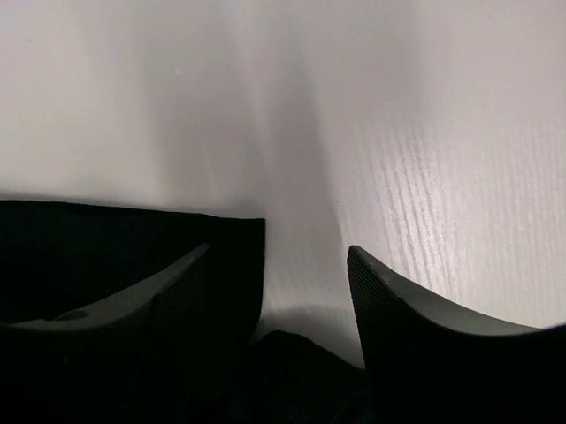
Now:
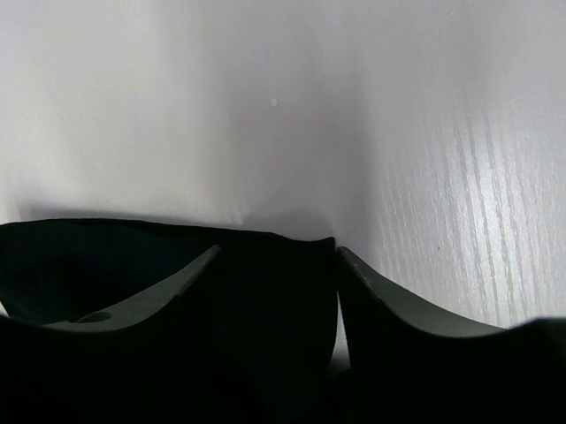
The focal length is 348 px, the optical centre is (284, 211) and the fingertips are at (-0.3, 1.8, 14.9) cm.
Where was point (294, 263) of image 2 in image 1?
[223, 239]
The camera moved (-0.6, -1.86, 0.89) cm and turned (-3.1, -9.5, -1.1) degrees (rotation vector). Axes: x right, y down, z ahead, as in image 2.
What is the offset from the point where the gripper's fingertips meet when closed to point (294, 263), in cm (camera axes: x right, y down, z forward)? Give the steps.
Match in image 1: (223, 239)
Lens distortion: small
Corrected for the turn = (223, 239) rotated by (3.1, 9.5, 1.1) degrees = (281, 219)
Shift in y = 219 - 263 = -44 px
Pixels from centre = 219 - 211 = 8 px
Depth = (focal length * move down - pixels from centre * move ahead) / shift = (348 * (-1.86) - 8 * 0.89) / (-44) = (-647.28 - 7.12) / (-44) = -654.4 / (-44) = 14.9 cm
Right of the camera = (x - centre x) * depth / focal length = (294 - 284) * 14.9 / 348 = 0.4 cm
Down from the camera = (y - centre y) * depth / focal length = (263 - 211) * 14.9 / 348 = 2.2 cm
From the fingertips = (right, down, depth) - fingertips = (0.4, 2.2, 14.9) - (-0.3, 1.8, 14.9) = (0.7, 0.4, 0.0) cm
If I closed now, would that point be between the fingertips? yes
